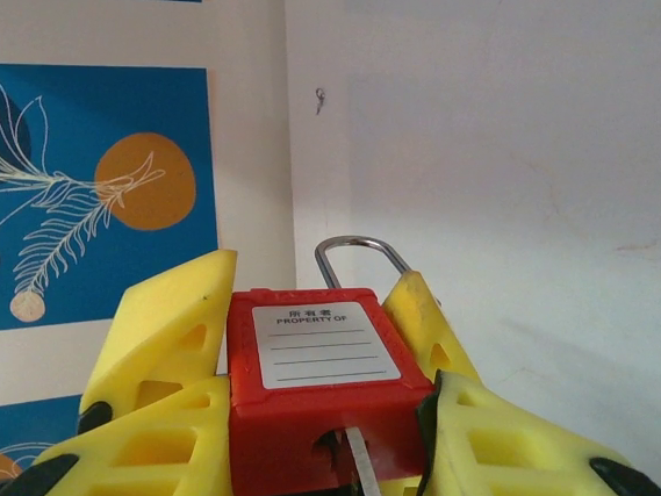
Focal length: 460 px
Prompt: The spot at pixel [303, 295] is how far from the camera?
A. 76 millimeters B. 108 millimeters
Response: B.

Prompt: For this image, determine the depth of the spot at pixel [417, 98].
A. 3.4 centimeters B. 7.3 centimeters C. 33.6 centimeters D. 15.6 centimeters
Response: C.

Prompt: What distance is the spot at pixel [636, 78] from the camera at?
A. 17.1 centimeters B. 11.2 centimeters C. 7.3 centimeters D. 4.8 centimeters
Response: A.

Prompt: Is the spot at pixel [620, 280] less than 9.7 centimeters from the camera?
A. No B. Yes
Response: A.

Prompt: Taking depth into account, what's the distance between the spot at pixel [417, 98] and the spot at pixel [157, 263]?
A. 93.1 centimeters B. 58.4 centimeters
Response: B.

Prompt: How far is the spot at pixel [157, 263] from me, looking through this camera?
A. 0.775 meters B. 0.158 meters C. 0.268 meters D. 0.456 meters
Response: A.

